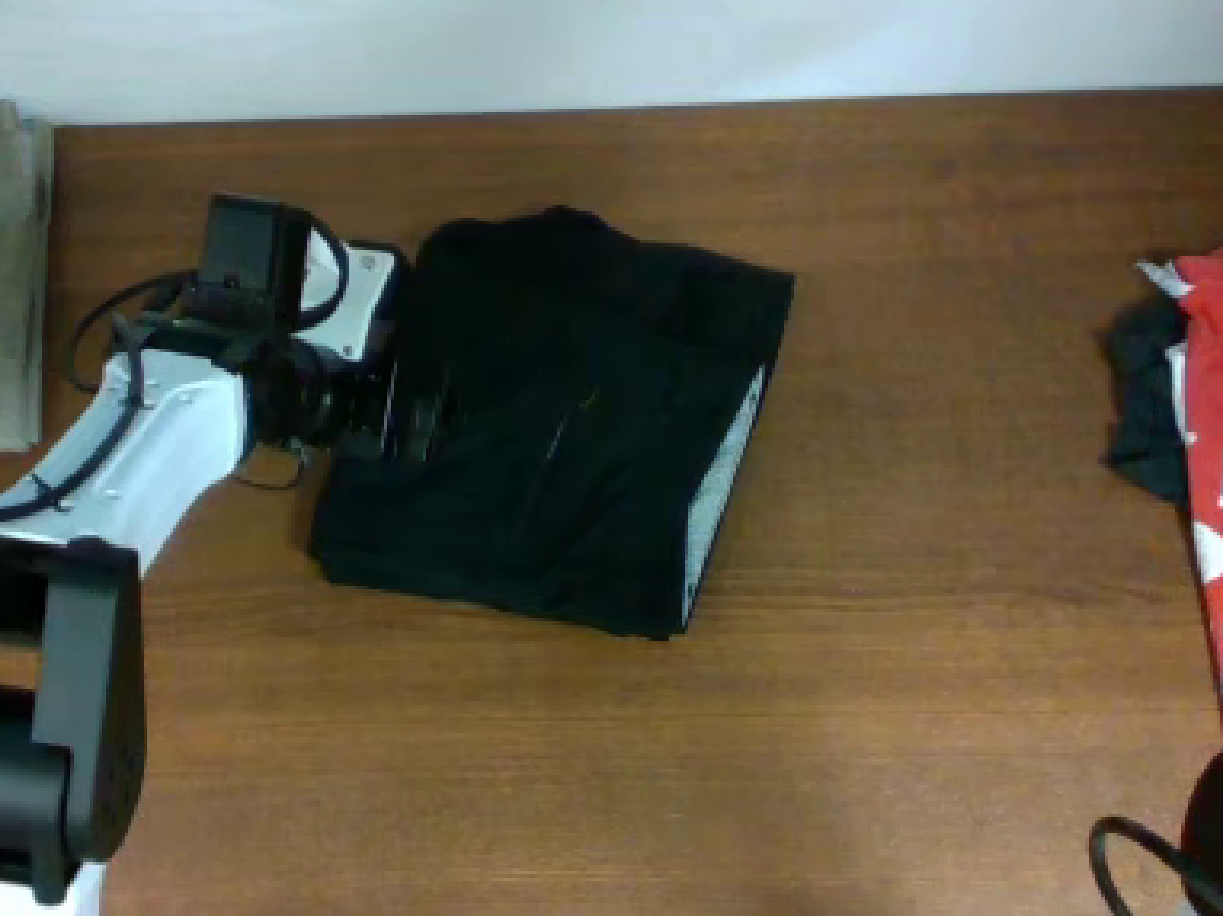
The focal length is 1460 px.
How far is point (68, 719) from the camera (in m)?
0.53
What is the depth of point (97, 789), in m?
0.54
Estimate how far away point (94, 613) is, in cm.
52.8
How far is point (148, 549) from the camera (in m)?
0.62
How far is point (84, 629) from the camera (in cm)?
52.9
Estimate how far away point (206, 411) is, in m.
0.67
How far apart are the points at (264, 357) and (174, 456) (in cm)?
11.6
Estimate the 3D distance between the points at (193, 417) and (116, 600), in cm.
15.2
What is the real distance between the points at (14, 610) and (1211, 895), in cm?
45.8
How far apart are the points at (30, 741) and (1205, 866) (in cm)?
43.6
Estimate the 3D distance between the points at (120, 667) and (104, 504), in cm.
7.3
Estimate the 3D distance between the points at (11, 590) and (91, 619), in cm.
5.4
